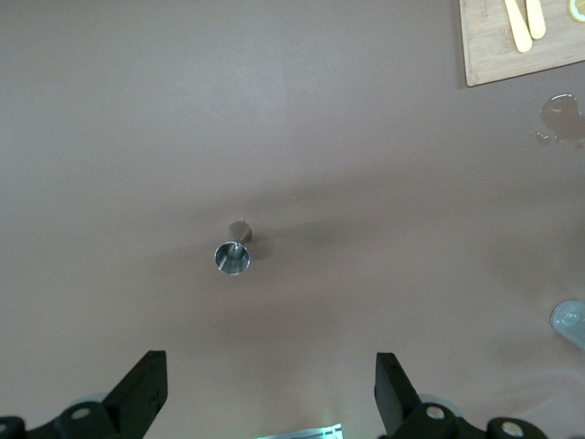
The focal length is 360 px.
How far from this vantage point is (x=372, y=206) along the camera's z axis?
595mm

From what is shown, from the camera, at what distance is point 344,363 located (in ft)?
2.21

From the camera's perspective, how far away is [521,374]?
0.71 meters

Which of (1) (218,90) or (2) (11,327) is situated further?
(2) (11,327)

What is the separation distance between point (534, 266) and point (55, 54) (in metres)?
0.86

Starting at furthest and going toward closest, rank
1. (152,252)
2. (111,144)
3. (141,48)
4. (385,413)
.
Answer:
(152,252)
(111,144)
(141,48)
(385,413)

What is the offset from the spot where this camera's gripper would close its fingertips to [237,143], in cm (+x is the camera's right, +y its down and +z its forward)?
(-8.1, -18.8, 38.9)

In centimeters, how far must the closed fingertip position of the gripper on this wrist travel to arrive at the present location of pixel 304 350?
52.8

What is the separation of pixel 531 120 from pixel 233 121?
0.48 meters

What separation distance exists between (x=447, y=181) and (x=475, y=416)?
50.7 centimetres

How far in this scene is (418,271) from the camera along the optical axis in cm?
63.3

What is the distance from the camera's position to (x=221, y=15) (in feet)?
1.65

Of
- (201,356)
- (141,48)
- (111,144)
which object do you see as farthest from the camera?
(201,356)

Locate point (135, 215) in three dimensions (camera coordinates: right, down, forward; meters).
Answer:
(-0.259, -0.013, 0.572)

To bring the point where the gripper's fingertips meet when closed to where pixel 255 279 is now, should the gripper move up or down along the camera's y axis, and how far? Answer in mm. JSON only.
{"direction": "down", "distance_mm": 35}

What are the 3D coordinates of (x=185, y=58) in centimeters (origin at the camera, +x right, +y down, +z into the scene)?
(-16.2, -24.2, 51.5)

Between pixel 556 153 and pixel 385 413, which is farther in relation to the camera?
pixel 556 153

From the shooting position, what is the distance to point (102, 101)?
0.52 m

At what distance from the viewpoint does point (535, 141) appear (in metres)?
0.58

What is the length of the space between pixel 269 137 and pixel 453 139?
30.0cm

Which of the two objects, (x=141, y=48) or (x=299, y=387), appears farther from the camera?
(x=299, y=387)

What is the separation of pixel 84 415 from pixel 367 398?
697 mm

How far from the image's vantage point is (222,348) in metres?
0.65

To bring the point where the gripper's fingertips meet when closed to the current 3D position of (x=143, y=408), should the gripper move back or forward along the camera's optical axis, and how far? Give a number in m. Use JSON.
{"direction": "back", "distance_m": 0.035}

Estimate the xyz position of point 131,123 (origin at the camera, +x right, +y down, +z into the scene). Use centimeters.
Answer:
(-24.9, -15.1, 53.4)

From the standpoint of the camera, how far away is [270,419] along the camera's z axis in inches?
27.43

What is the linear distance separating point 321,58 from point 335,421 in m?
0.67
